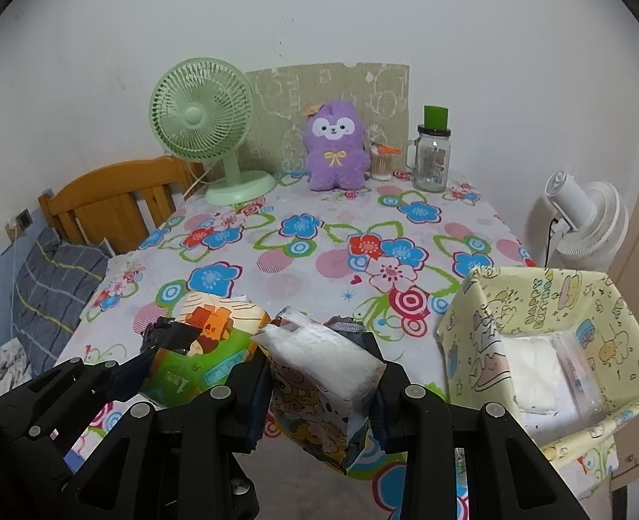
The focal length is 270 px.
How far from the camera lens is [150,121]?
40.8cm

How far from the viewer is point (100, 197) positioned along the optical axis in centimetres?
71.8

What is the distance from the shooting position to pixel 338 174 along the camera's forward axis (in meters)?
0.54

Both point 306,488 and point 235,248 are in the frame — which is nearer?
point 306,488

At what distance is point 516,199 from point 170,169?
39.77 inches

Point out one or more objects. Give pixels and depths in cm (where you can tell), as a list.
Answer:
- yellow fabric basket [469, 316]: 17.5 cm
- white fan [583, 221]

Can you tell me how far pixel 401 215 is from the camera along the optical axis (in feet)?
1.50

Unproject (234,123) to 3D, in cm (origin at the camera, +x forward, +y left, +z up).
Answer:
(42.9, 15.2, 24.8)

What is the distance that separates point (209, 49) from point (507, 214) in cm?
94.5

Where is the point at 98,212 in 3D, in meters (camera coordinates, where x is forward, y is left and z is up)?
(0.756, 0.823, 0.190)

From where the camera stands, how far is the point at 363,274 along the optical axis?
0.34 meters

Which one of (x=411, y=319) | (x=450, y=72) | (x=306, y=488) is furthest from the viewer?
(x=450, y=72)

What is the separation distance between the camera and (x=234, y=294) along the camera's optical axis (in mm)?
324

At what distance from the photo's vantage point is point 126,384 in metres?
0.10

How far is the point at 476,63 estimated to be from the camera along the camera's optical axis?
0.45 m

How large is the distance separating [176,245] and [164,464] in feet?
1.47

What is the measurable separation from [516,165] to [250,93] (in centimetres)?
69.8
